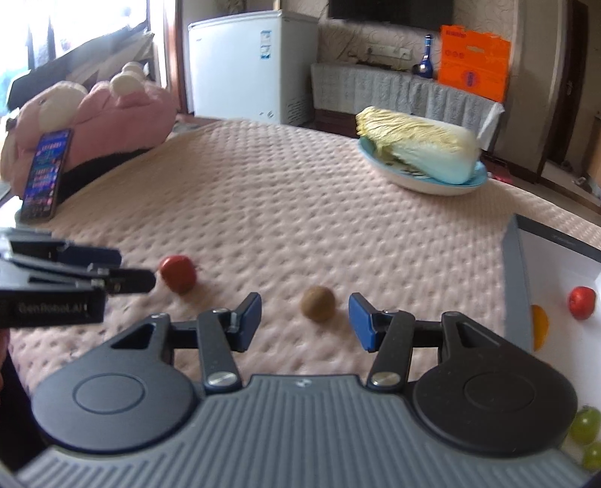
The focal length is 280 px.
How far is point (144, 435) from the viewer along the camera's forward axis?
0.034 m

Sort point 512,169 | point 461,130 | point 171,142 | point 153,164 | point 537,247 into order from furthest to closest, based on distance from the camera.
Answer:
1. point 512,169
2. point 171,142
3. point 153,164
4. point 461,130
5. point 537,247

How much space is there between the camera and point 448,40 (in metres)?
1.132

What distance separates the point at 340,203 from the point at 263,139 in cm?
24.0

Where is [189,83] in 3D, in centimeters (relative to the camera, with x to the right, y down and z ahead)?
(-97.2, -123.7, 196.1)

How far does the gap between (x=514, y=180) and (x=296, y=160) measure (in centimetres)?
190.5

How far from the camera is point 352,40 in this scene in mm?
1751

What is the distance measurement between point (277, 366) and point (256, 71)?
1842mm

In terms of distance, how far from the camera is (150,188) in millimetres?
337

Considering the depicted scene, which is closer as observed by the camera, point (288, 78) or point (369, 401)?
point (369, 401)

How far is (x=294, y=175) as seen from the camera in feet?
1.216

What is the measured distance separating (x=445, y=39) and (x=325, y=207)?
5.015 feet

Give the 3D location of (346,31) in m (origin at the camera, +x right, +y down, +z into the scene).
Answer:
(0.313, -1.527, 1.727)

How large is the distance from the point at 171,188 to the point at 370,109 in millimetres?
319

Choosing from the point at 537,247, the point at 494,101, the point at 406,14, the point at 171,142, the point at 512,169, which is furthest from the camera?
the point at 512,169

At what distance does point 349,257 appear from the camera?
25.0cm

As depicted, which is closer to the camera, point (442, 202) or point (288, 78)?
point (442, 202)

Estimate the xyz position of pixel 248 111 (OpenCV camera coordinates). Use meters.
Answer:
(-0.399, -0.834, 1.807)

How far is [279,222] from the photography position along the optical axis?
0.957 ft

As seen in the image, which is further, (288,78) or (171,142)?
(288,78)

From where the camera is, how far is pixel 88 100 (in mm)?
341

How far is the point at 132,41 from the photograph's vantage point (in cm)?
84.9

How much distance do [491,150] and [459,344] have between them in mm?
2101
